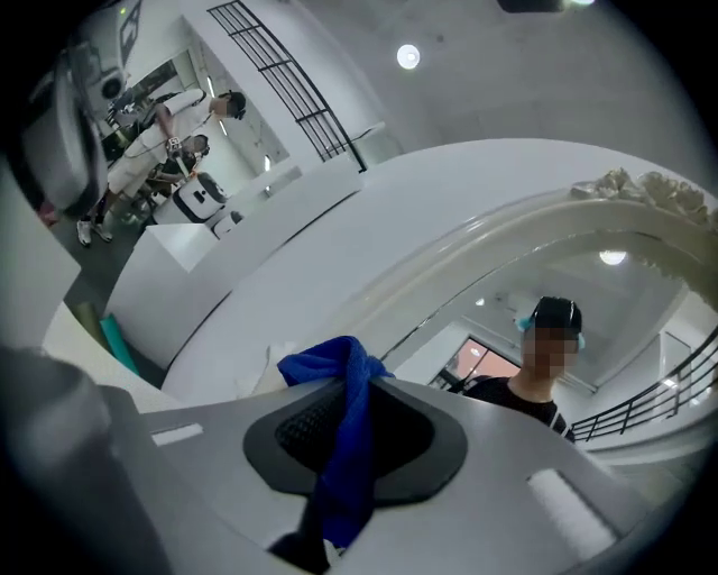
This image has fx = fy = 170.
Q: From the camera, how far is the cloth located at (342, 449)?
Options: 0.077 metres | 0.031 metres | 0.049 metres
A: 0.077 metres
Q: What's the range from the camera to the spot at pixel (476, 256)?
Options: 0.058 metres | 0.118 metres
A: 0.118 metres
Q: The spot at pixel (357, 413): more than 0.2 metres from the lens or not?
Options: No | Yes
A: No
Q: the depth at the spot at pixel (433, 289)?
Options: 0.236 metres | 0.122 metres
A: 0.122 metres
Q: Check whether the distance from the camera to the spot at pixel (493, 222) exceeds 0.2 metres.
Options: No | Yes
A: No
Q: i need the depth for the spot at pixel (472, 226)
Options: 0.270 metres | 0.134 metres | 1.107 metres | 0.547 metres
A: 0.134 metres
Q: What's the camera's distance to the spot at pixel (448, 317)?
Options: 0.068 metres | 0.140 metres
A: 0.140 metres
